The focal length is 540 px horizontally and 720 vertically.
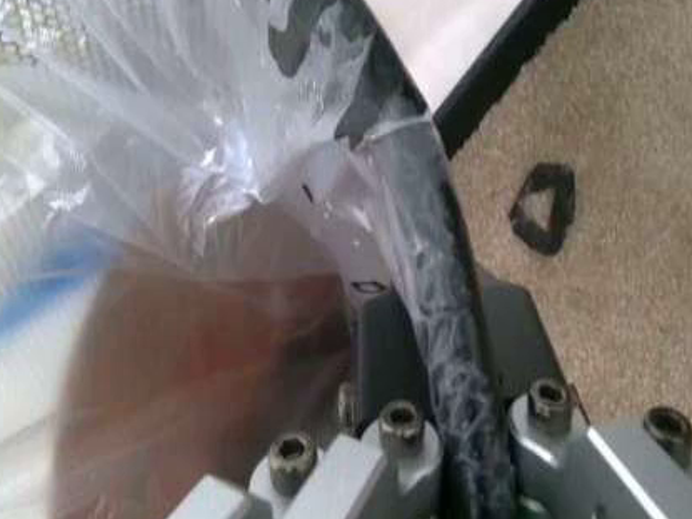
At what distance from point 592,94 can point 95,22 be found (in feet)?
1.507

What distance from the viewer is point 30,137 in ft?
0.560

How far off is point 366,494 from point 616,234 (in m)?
0.438

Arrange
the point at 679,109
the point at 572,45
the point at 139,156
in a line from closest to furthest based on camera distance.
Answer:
1. the point at 139,156
2. the point at 679,109
3. the point at 572,45

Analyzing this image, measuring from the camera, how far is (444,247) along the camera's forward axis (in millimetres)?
92

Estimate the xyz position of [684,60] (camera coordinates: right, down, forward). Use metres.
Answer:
(0.287, -0.126, 0.445)

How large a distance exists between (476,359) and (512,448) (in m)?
0.013

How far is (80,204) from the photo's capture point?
182mm

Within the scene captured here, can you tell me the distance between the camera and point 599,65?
0.494m

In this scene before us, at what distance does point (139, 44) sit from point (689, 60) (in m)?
0.460

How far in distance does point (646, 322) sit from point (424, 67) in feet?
0.836

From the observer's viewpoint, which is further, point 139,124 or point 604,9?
point 604,9

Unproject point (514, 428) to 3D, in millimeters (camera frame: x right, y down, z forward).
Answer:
(29, 21, 90)

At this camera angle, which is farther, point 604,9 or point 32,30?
point 604,9

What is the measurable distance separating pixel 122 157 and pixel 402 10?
0.344 meters

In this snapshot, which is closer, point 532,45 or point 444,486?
point 444,486

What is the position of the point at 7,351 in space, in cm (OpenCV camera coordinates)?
(-11.7, 2.4, 19.2)

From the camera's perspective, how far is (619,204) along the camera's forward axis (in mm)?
451

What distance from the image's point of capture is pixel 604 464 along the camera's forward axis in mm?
76

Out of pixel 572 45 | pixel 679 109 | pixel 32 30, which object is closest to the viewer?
pixel 32 30

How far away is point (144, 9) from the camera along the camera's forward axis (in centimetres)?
13.9

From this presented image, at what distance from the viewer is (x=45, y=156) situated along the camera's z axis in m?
0.174

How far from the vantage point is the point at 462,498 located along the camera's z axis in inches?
3.47
